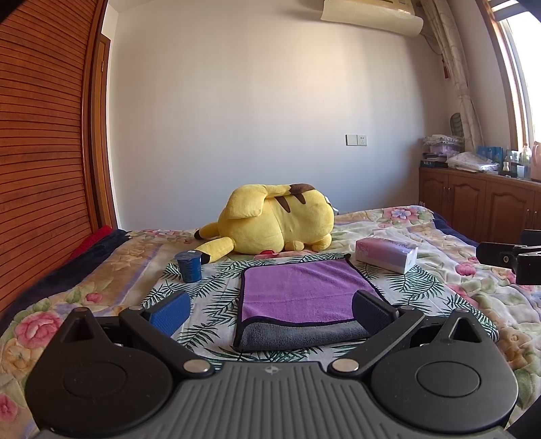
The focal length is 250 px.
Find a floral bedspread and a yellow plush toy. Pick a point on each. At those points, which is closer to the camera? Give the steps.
Floral bedspread: at (121, 282), depth ≈ 58.6 cm
Yellow plush toy: at (284, 217), depth ≈ 82.1 cm
Comparison: 58.6 < 82.1
Answer: floral bedspread
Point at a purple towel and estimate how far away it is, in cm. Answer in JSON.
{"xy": [290, 305], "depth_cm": 47.6}
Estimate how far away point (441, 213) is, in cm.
160.9
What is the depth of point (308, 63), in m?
1.580
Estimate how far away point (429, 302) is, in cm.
43.5
